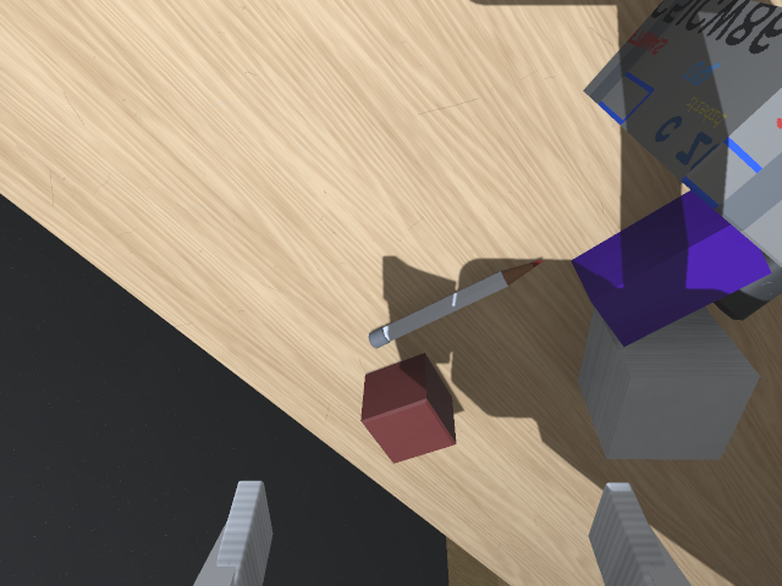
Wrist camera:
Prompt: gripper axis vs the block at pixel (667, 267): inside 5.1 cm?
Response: No.

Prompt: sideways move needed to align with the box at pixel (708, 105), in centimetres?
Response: 7.2 cm to the right, approximately.

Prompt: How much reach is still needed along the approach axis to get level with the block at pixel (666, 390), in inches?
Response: About 3.6 in.

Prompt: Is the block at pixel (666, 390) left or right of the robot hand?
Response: Right!

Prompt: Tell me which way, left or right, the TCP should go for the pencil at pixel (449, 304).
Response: Right, judging by the image.

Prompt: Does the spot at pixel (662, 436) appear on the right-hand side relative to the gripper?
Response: Yes.

